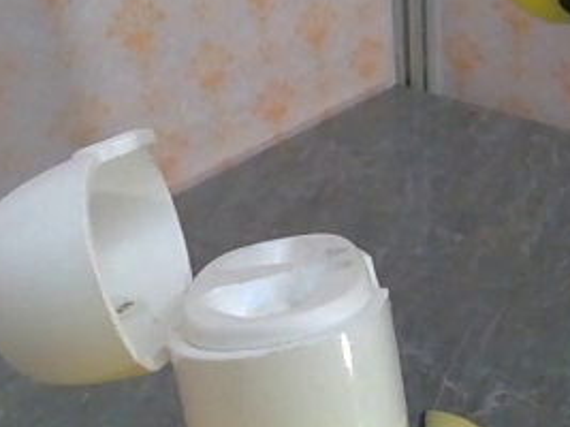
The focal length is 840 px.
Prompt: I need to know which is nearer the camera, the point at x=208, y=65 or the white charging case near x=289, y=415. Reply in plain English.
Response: Depth-wise, of the point at x=208, y=65 and the white charging case near x=289, y=415, the nearer is the white charging case near x=289, y=415.

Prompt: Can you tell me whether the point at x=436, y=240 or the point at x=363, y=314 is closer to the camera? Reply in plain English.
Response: Between the point at x=363, y=314 and the point at x=436, y=240, the nearer to the camera turns out to be the point at x=363, y=314.

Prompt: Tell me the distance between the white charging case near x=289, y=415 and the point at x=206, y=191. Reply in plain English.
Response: Taking depth into account, the white charging case near x=289, y=415 and the point at x=206, y=191 are 71.3 cm apart.

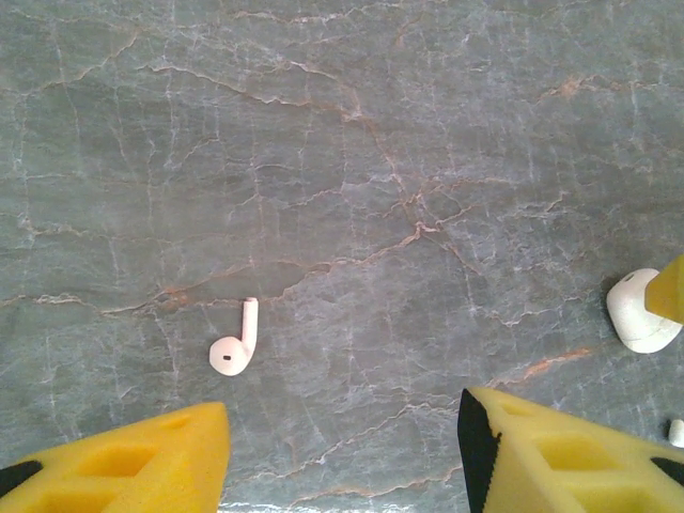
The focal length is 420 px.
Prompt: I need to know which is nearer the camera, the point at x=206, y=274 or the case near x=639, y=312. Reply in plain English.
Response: Depth-wise, of the point at x=206, y=274 and the case near x=639, y=312, the nearer is the point at x=206, y=274.

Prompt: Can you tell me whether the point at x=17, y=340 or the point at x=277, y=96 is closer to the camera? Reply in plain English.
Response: Between the point at x=277, y=96 and the point at x=17, y=340, the nearer to the camera turns out to be the point at x=17, y=340.

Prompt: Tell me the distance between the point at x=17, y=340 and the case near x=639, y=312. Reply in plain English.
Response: Taking depth into account, the point at x=17, y=340 and the case near x=639, y=312 are 31.0 cm apart.

